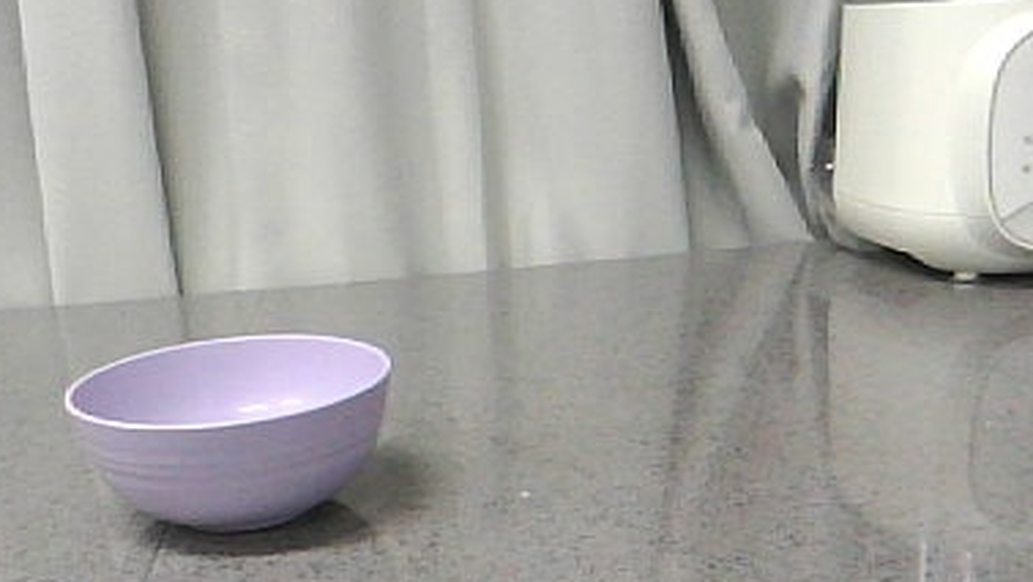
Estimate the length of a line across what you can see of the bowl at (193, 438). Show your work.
Physical span ≈ 11.4 cm
Opposite edges: (88, 450), (381, 418)
Span in the image = √((381 - 88)² + (450 - 418)²) = 295 px
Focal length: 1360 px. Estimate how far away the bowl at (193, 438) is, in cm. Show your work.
Depth = focal length · physical span / span in the image = 1360 · 11.4 / 295 = 52.6 cm
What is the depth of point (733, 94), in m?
0.969
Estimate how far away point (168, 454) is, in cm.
50.3
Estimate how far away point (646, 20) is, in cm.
95.2
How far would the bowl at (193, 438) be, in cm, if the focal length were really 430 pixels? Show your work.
Depth = focal length · physical span / span in the image = 430 · 11.4 / 295 = 16.6 cm
